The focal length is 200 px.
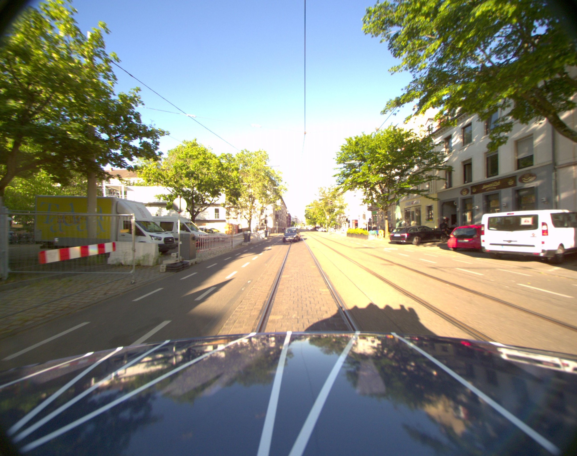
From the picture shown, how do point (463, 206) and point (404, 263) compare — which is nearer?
point (404, 263)

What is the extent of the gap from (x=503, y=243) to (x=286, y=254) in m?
9.93

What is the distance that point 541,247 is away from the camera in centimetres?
702

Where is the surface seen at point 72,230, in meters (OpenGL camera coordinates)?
(-11.90, -0.02, -11.09)

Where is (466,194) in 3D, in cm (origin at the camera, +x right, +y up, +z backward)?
(1495, 303, -1718)

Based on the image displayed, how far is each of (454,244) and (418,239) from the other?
173 inches

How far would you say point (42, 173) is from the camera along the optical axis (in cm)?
871

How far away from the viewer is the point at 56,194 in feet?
63.5

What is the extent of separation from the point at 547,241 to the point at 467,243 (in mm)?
3861

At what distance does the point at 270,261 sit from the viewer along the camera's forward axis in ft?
33.6

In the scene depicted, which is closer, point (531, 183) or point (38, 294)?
point (38, 294)

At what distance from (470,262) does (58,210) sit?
69.6ft

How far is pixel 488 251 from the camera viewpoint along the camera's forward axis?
27.3ft

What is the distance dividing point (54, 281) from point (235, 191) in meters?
15.0

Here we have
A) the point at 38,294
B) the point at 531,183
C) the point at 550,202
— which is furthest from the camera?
the point at 531,183

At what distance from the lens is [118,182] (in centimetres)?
916

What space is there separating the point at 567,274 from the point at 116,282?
14.8 m

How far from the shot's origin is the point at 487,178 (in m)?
15.4

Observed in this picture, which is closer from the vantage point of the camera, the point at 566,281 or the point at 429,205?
the point at 566,281

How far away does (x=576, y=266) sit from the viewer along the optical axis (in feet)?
24.6

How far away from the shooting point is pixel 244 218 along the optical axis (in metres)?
54.5

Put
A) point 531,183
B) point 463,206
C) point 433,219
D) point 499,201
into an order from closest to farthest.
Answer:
point 531,183, point 499,201, point 463,206, point 433,219

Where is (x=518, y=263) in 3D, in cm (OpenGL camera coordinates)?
(959, -140, -851)
